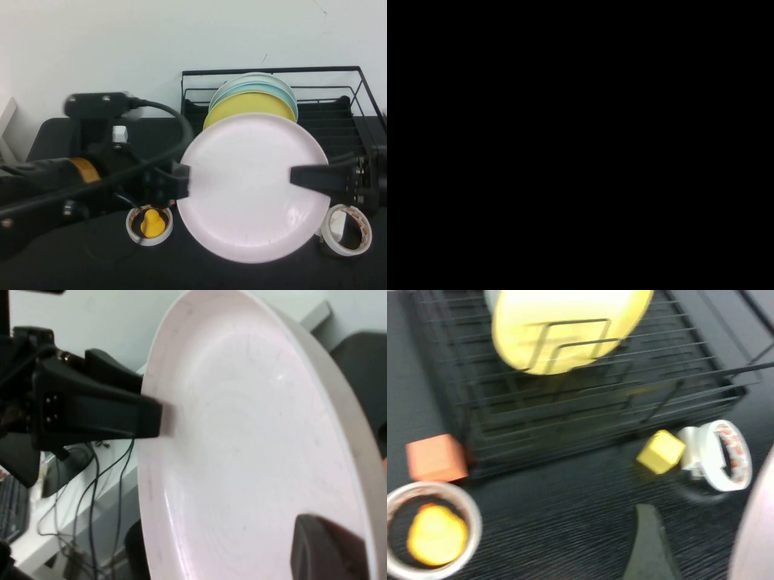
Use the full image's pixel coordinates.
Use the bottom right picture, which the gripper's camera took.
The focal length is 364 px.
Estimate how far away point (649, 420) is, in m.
0.509
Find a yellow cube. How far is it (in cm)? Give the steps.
Location: (660, 451)
Edges: (650, 470), (674, 436)
Size in the image = √((674 - 650)² + (470 - 436)²) = 42 px
Physical size ≈ 5.5 cm
Distance = focal length · physical size / size in the image = 364 · 5.5 / 42 = 47.7 cm
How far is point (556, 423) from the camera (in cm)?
45.4
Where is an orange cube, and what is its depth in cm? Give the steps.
Location: (436, 457)
Edges: (407, 463), (464, 455)
Size in the image = √((464 - 407)² + (463 - 455)²) = 58 px
Physical size ≈ 5.8 cm
Distance = focal length · physical size / size in the image = 364 · 5.8 / 58 = 36.4 cm
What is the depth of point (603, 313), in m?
0.461
